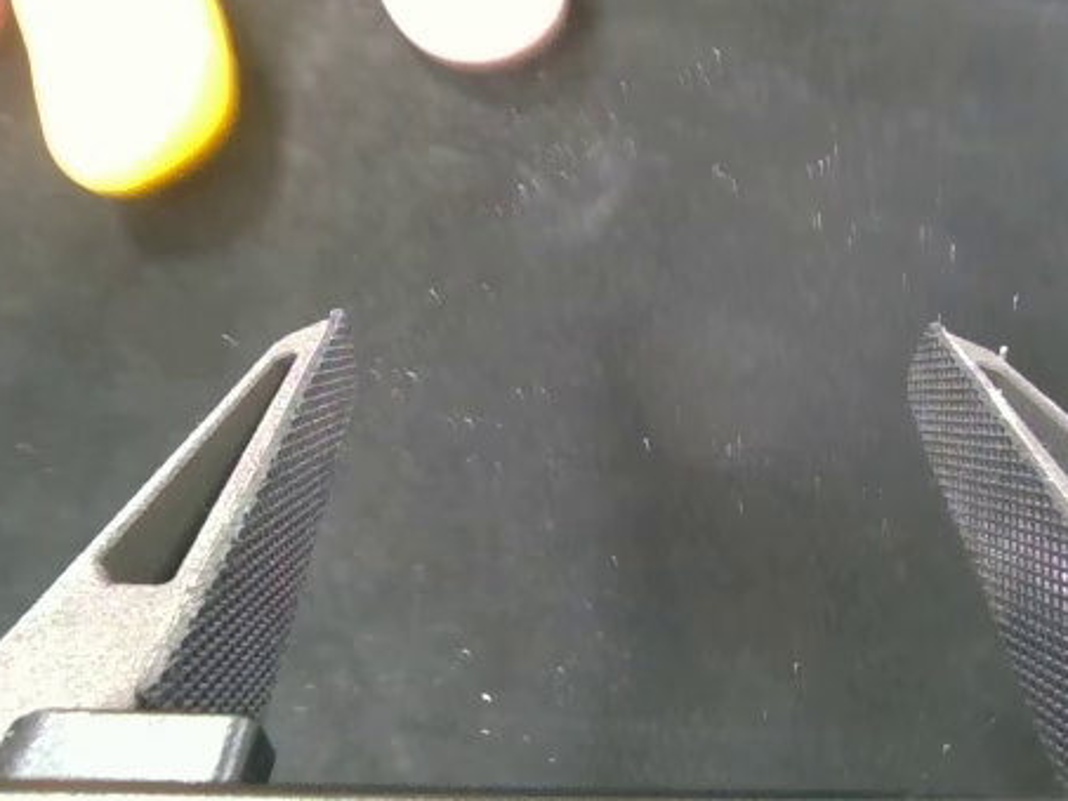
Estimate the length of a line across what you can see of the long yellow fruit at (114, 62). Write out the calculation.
True size ≈ 6.4 cm
Edges: (33, 83), (228, 35)
Size in pixels = √((228 − 33)² + (83 − 35)²) = 201 px
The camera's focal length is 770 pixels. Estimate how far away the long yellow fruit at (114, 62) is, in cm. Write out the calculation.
Distance from the camera = focal length × true size ÷ size in pixels = 770 × 6.4 ÷ 201 = 24.5 cm
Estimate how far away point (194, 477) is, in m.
0.093
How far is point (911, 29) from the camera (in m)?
0.296
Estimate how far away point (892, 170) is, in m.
0.259
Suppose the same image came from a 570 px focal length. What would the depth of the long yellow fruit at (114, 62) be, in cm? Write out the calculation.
Distance from the camera = focal length × true size ÷ size in pixels = 570 × 6.4 ÷ 201 = 18.1 cm
